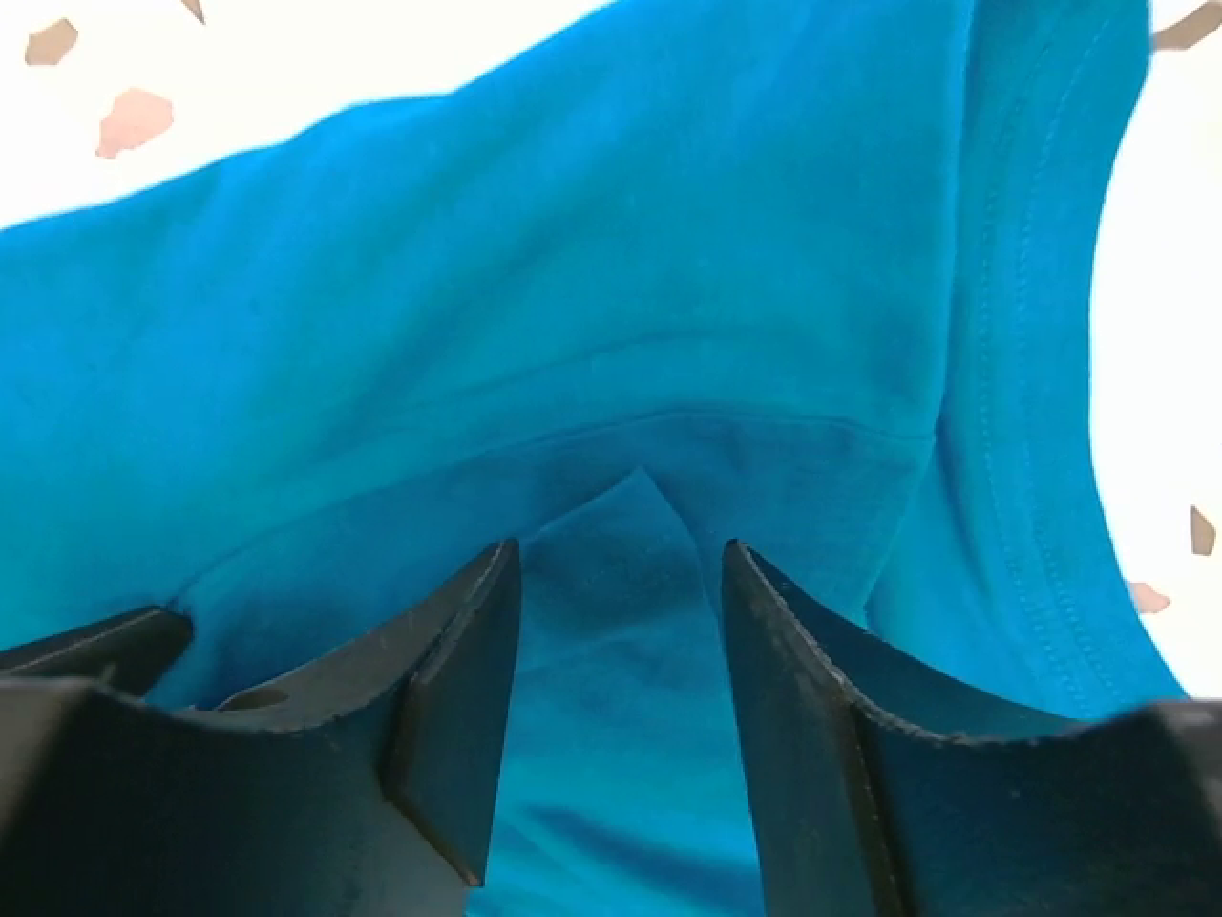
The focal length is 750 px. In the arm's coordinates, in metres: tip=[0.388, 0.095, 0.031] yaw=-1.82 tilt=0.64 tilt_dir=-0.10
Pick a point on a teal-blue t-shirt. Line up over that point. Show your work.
Teal-blue t-shirt: at (728, 268)
Going straight down, the gripper lands at: (625, 542)
Gap right in the picture ≈ 0.020 m
Gap up in the picture ≈ 0.057 m
Picture right, in the arm's axes = (cos(yaw), sin(yaw)) = (cos(-1.82), sin(-1.82)) = (-0.247, -0.969)
Picture up, in the arm's axes = (-sin(yaw), cos(yaw)) = (0.969, -0.247)
Move = gap right × picture right + gap up × picture up = 0.020 × (-0.247, -0.969) + 0.057 × (0.969, -0.247) = (0.050, -0.033) m
New position = tip + move = (0.388, 0.095) + (0.050, -0.033) = (0.438, 0.062) m
Length of the move = √(0.050² + (-0.033)²) = 0.060 m
Already lined up (within 0.02 m)? 0.060 ≥ 0.02, so no
